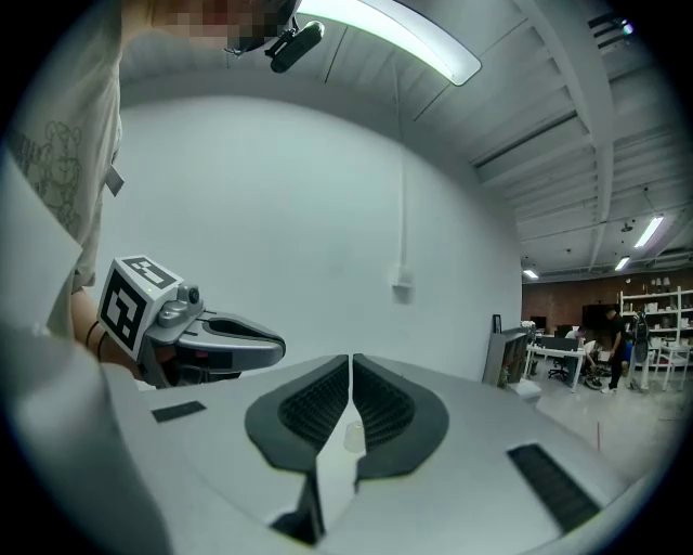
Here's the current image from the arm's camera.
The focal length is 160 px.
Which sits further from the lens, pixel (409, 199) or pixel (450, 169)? pixel (450, 169)
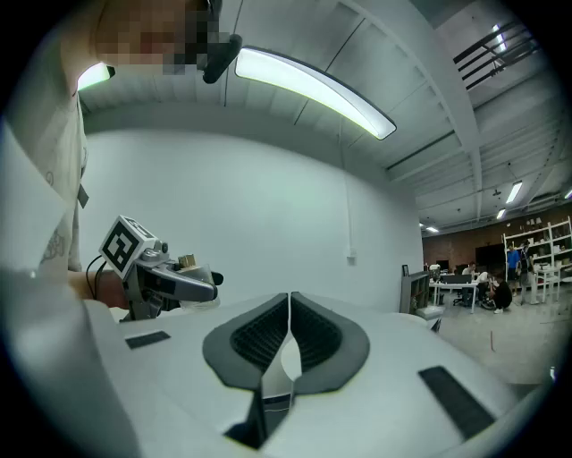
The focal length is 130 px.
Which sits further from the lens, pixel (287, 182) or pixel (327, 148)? pixel (327, 148)
